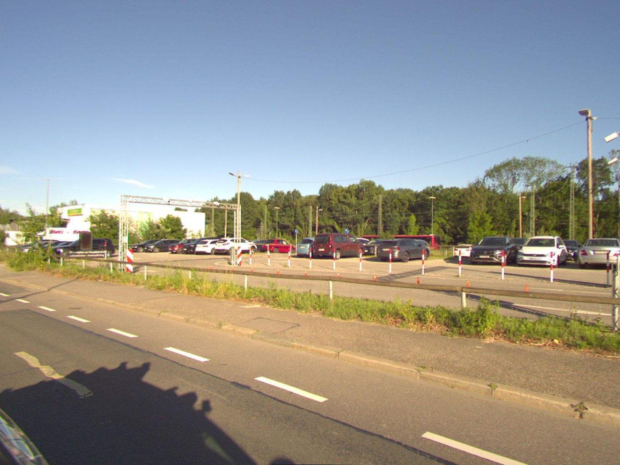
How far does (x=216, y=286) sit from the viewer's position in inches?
478

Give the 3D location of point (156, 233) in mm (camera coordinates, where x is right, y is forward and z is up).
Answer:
(-22547, 56806, -160)

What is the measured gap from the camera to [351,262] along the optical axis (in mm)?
24548

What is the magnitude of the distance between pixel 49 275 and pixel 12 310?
37.5 feet

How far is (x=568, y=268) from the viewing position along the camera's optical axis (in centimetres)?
1841

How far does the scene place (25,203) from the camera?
73.1 ft

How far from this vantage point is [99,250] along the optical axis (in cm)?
2802

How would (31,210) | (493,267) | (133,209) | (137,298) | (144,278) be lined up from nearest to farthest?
(137,298)
(144,278)
(493,267)
(31,210)
(133,209)

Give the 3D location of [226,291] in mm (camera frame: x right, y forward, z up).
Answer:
(-2221, 10282, -1539)

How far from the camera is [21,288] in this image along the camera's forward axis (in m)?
14.3

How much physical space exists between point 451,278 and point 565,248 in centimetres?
993

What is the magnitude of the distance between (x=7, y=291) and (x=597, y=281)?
65.0ft

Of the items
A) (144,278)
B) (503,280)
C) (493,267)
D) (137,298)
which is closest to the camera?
(137,298)

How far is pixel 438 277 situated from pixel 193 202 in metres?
12.8

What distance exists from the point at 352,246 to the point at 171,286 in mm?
17787

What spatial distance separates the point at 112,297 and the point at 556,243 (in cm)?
2001

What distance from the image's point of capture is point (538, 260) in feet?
61.9

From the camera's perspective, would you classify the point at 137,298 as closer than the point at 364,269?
Yes

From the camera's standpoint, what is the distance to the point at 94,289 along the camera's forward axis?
44.0 feet

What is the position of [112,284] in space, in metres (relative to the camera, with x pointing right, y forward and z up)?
(-7.46, 14.64, -1.92)

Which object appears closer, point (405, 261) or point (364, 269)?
point (364, 269)

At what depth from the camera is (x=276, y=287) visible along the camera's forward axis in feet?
36.8

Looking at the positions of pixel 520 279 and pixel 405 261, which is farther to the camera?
pixel 405 261
